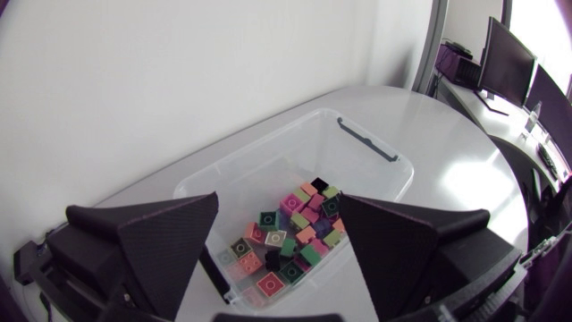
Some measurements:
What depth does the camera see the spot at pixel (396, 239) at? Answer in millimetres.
About 54 mm.
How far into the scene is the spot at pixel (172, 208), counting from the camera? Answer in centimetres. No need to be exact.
About 7 cm.
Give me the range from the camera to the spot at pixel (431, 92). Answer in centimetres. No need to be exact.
About 115 cm.
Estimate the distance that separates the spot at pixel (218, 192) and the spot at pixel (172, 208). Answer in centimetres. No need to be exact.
About 21 cm.
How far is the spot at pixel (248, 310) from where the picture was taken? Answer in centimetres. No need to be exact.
About 13 cm.
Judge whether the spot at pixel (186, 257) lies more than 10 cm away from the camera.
No.
